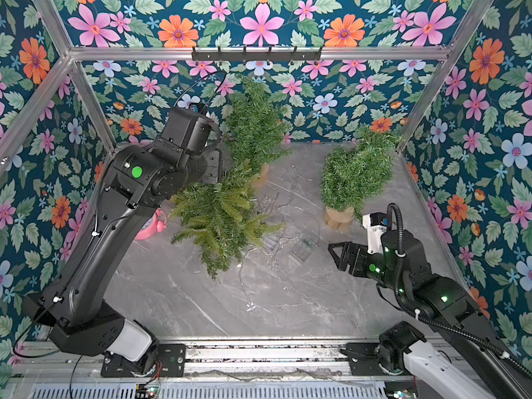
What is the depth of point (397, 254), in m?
0.538
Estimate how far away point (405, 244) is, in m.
0.532
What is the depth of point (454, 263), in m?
0.967
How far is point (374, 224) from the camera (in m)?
0.676
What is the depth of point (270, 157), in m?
0.946
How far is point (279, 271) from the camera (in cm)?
90.6
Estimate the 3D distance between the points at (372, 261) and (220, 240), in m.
0.339
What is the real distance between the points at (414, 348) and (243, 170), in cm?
52.0
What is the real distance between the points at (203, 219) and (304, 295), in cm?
36.4
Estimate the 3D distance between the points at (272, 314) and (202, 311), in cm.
19.1
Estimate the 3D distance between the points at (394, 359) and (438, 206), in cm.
60.1
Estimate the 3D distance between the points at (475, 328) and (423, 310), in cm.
7.2
